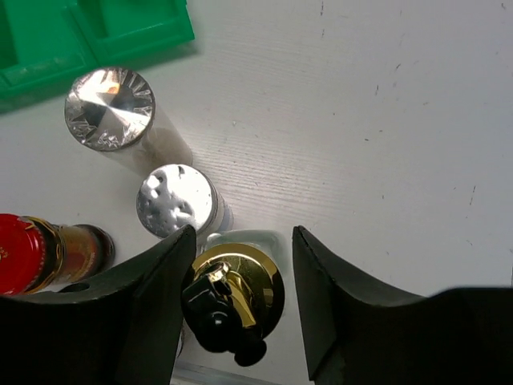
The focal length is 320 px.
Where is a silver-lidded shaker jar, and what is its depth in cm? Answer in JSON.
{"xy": [113, 115], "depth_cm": 23.4}
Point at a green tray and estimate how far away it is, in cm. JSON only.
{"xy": [54, 40], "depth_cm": 41.0}
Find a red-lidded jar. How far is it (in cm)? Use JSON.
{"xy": [43, 253], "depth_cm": 24.5}
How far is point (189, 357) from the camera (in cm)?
34.8
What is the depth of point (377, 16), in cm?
41.6
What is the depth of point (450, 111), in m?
0.393
